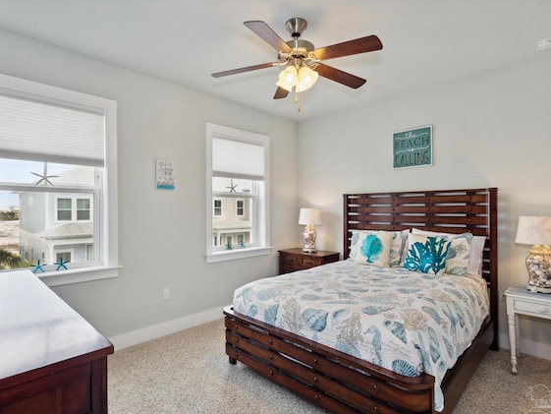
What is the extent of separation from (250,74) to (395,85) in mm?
1584

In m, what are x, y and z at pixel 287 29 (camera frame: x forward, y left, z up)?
(2.33, -0.09, 1.31)

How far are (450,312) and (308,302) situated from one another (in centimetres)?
93

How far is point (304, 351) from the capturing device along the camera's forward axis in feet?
6.78

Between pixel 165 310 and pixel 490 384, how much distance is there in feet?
9.59

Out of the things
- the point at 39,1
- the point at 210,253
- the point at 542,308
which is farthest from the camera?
the point at 210,253

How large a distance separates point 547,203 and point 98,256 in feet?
13.5

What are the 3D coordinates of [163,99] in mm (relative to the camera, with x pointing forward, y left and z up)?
(3250, 1178, 1123)

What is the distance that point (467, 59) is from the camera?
2886 mm

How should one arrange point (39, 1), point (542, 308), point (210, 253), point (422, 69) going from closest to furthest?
point (39, 1) < point (542, 308) < point (422, 69) < point (210, 253)

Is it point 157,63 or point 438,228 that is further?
point 438,228

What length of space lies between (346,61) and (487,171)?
5.90ft

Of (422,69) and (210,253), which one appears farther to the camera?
(210,253)

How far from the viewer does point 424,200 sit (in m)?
3.52

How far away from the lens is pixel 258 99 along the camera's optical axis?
152 inches

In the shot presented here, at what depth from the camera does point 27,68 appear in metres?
2.42

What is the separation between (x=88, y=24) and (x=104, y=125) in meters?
0.85

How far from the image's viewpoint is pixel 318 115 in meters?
4.52

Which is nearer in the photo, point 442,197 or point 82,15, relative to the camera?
point 82,15

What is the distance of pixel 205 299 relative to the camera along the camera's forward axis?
3.62m

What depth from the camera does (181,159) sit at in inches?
134

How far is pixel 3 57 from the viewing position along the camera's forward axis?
232 cm

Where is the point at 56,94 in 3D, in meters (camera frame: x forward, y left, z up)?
(2.54, 1.82, 0.93)
